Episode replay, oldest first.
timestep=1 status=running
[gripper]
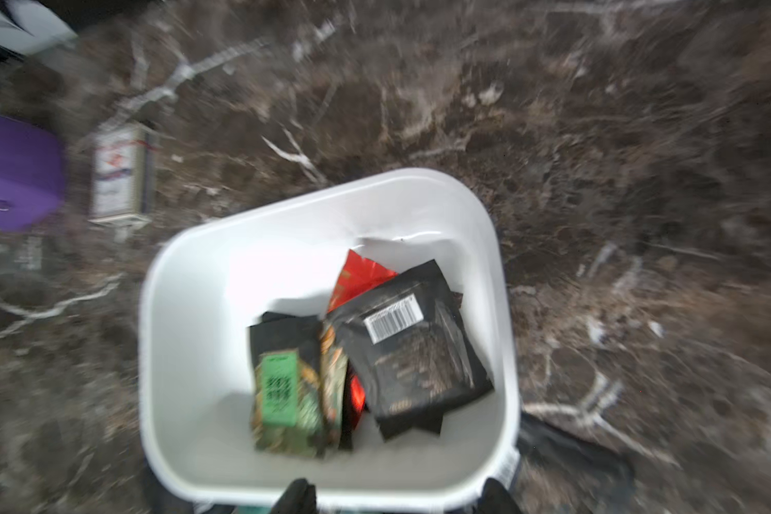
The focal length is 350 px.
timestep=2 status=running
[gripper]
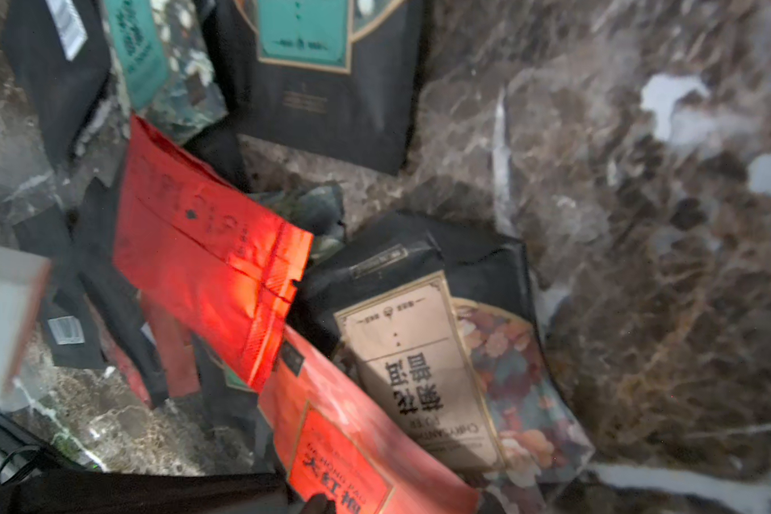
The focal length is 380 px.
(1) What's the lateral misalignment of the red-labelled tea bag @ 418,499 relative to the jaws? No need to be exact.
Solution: Right 5 mm
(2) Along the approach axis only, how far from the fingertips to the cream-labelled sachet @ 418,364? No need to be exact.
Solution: 20 mm
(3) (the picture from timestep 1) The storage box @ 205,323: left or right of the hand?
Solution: Left
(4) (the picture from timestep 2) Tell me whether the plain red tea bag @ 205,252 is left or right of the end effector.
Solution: Left
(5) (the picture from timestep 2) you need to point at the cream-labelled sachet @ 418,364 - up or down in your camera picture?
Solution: Up
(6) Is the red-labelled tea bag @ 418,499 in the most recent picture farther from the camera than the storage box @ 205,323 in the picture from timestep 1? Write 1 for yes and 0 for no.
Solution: 0
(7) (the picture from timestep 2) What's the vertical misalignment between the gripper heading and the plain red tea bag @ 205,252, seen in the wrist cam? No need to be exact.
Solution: Up 43 mm
